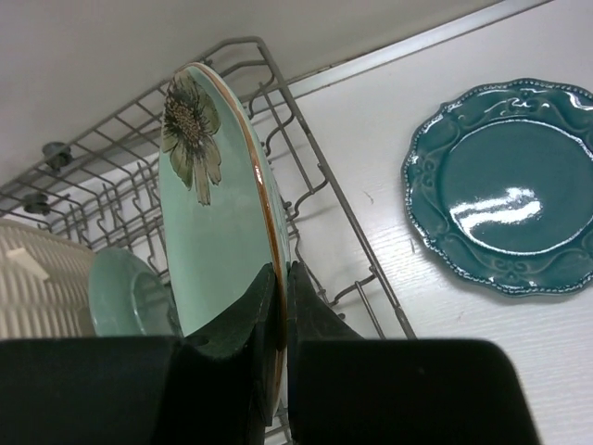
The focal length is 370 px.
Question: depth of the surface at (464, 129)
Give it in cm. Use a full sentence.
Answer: The camera sees the surface at (464, 129) at a depth of 35.4 cm.

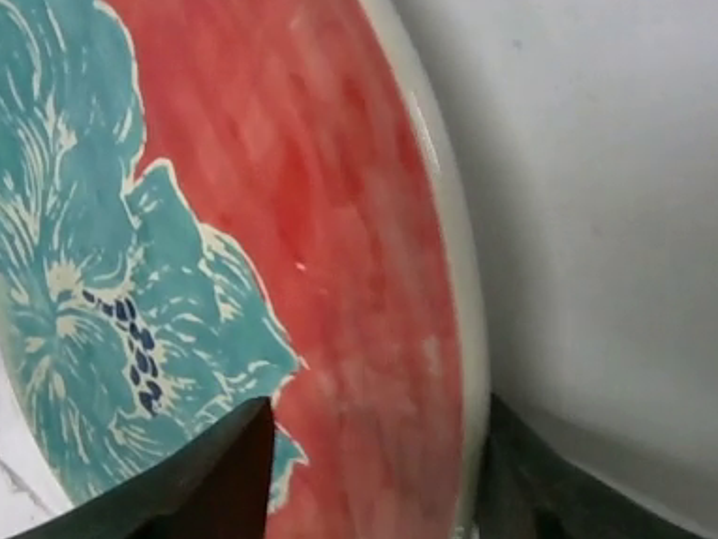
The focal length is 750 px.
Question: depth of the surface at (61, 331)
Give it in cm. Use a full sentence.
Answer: The camera sees the surface at (61, 331) at a depth of 24.4 cm.

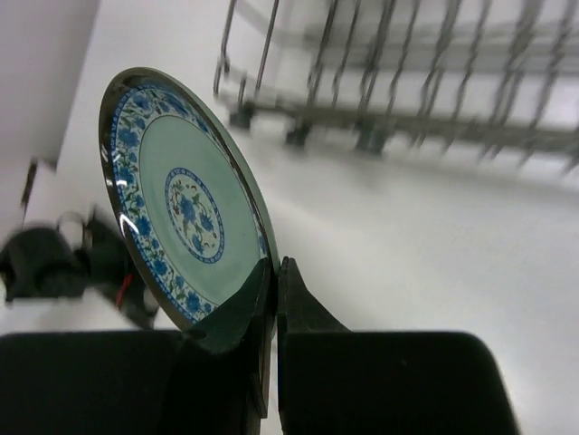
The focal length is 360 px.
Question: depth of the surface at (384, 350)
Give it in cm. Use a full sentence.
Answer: The camera sees the surface at (384, 350) at a depth of 3.2 cm.

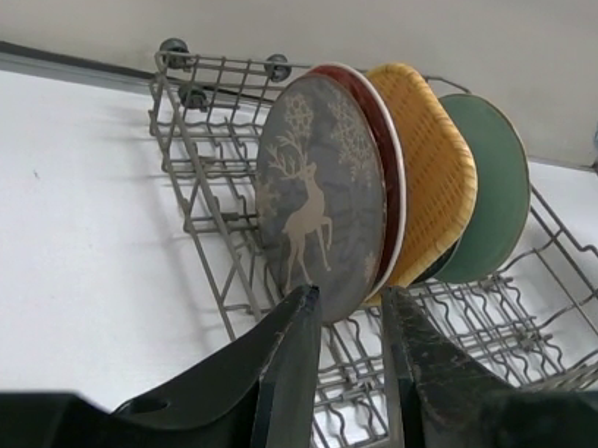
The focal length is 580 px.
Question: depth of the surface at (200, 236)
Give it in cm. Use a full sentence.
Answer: The camera sees the surface at (200, 236) at a depth of 56.7 cm.

